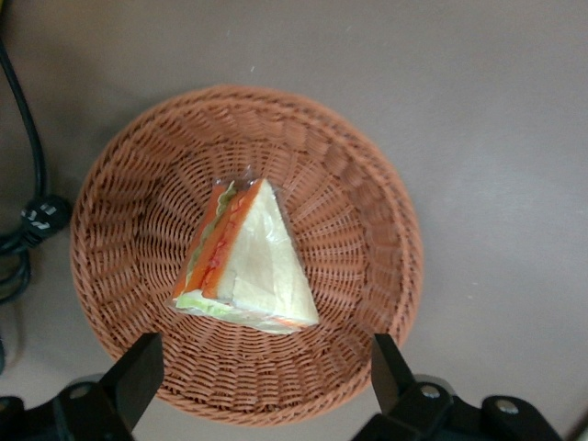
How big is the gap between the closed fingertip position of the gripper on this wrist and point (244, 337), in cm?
19.8

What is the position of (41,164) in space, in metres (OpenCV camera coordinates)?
(-0.236, -0.056, 0.328)

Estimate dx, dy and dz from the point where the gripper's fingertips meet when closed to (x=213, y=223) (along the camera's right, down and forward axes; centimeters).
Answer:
(-5.0, -5.4, 10.3)

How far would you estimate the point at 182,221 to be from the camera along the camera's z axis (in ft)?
1.078

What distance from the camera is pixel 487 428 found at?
9.4 cm

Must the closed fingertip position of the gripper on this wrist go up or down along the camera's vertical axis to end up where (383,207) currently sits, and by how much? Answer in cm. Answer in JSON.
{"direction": "up", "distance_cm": 6.7}

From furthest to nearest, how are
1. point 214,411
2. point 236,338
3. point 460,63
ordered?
point 236,338 → point 214,411 → point 460,63

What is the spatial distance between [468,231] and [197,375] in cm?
28.8

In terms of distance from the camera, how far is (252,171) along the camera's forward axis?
31.3 cm

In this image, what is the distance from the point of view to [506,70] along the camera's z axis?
0.296 m

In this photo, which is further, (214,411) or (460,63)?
(214,411)

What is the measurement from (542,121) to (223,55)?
279 mm

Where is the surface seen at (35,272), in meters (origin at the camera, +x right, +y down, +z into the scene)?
(-0.265, 0.048, 0.360)

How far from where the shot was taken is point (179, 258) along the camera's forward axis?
33.5 centimetres

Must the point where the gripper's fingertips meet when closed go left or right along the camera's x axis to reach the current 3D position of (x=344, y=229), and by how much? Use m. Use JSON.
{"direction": "right", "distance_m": 0.055}

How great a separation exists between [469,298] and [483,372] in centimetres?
8.3

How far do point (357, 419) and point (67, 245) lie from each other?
34.7 cm

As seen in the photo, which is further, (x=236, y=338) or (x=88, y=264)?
(x=236, y=338)

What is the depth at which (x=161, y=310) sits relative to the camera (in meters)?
0.350

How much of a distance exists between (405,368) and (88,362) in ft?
1.251

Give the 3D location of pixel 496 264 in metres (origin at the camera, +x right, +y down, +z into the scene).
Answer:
(0.187, 0.036, 0.331)

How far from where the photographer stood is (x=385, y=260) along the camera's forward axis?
30.4 centimetres

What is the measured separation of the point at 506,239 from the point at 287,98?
9.28 inches

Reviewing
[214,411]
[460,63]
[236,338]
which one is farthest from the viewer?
[236,338]

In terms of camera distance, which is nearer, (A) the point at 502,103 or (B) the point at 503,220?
(A) the point at 502,103

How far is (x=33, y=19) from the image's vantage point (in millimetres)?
308

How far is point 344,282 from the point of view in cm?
33.3
